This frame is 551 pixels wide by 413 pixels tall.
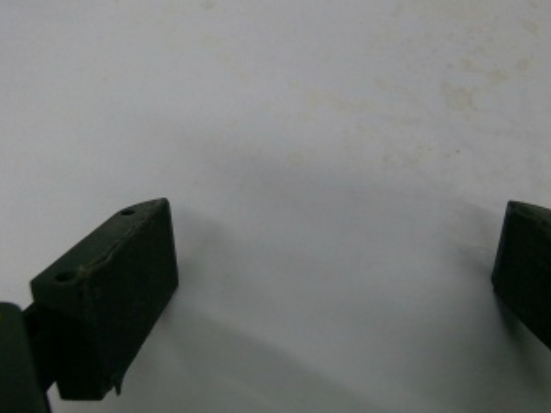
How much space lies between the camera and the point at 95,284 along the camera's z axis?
6.4 centimetres

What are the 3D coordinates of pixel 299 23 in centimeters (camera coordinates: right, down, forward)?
(1.0, -7.3, 15.0)

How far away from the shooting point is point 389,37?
0.474ft

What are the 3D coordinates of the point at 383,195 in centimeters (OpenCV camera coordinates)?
(3.4, -0.4, 11.6)

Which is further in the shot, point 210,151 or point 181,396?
point 210,151

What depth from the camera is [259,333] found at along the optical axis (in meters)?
0.10

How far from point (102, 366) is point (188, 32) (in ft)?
0.42

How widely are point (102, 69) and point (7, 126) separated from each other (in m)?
0.04

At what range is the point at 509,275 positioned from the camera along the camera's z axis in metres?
0.08

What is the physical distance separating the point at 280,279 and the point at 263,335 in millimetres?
16

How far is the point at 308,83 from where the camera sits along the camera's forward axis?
0.448ft

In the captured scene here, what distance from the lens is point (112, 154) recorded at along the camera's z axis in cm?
12.8

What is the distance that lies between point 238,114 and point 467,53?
0.295ft

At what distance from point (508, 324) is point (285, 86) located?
4.02 inches

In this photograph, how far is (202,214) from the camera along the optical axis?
117mm

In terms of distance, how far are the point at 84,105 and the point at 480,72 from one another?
0.14 meters

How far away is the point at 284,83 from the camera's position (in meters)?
0.14

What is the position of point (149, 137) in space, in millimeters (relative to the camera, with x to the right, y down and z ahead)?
(-42, -23, 130)

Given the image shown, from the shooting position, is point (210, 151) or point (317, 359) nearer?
point (317, 359)

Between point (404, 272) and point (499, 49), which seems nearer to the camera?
point (404, 272)

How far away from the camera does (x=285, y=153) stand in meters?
0.12
